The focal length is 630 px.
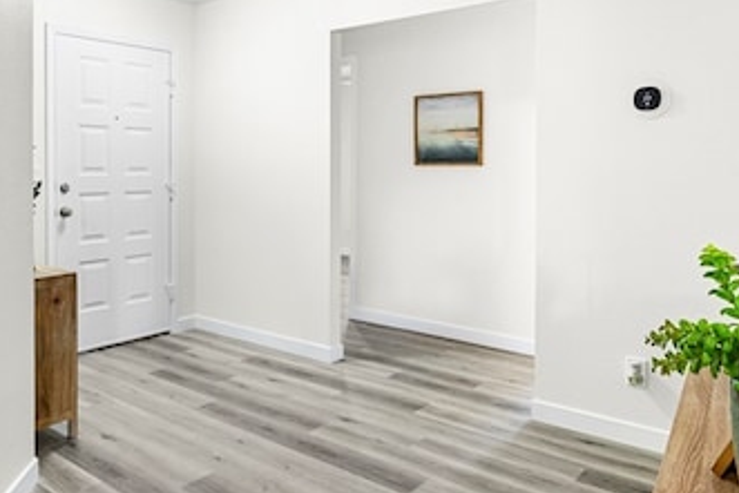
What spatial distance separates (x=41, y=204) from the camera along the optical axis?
12.3ft

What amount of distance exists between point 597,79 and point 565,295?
105 centimetres

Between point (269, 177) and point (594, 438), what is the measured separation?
245 centimetres

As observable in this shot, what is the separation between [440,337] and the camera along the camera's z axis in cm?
515

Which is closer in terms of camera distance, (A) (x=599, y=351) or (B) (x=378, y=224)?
(A) (x=599, y=351)

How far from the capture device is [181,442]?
296 centimetres

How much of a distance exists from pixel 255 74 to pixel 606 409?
2.92 m

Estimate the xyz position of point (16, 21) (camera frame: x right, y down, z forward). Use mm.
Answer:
(-1301, -833, 2075)

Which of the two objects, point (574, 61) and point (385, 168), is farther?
point (385, 168)

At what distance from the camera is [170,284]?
4.71 meters

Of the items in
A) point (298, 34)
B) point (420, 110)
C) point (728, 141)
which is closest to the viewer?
point (728, 141)

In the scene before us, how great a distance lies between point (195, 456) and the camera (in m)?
2.84

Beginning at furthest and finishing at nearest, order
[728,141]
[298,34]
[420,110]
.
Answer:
1. [420,110]
2. [298,34]
3. [728,141]

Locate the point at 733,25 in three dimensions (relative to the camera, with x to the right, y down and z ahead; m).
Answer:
(1.48, -0.94, 2.91)

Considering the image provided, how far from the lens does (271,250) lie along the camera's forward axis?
4.51 metres

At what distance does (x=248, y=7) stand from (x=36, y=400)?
303 cm

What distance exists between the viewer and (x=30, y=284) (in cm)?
231

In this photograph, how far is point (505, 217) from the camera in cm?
485

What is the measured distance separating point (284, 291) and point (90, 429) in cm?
177

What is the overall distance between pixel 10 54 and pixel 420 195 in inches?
141

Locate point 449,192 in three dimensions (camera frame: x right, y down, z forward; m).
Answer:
(0.57, -0.43, 5.06)

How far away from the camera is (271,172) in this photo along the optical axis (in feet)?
14.6

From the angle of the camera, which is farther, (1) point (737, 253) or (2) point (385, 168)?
(2) point (385, 168)
